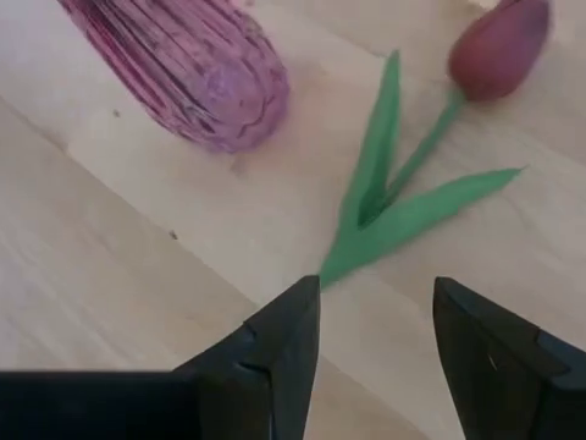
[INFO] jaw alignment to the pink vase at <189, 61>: 7 cm to the left, 6 cm up
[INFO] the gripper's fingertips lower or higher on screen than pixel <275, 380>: higher
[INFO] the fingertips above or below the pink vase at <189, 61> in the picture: below
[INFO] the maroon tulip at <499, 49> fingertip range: 12 cm
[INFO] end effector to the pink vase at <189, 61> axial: 7 cm
